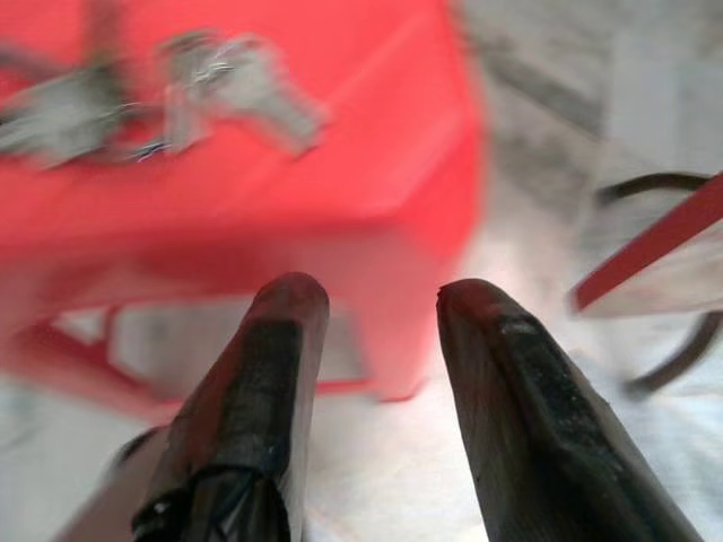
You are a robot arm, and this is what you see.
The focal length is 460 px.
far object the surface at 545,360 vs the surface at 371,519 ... the surface at 371,519
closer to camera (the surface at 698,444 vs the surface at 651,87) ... the surface at 698,444
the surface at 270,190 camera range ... 0.156m
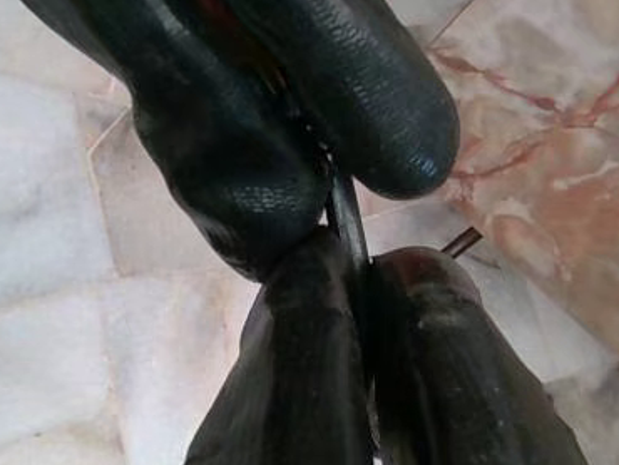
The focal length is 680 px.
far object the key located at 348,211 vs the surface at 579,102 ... the surface at 579,102
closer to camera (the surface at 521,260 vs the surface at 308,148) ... the surface at 308,148
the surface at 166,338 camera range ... 0.835m
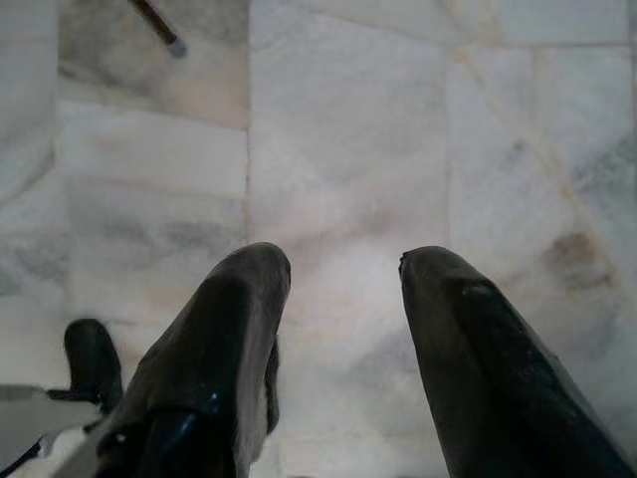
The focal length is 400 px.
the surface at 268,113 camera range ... 0.648m
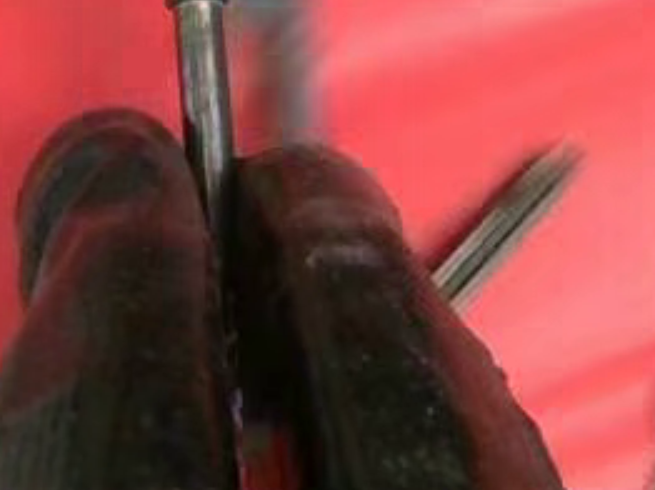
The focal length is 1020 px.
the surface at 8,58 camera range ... 0.115m
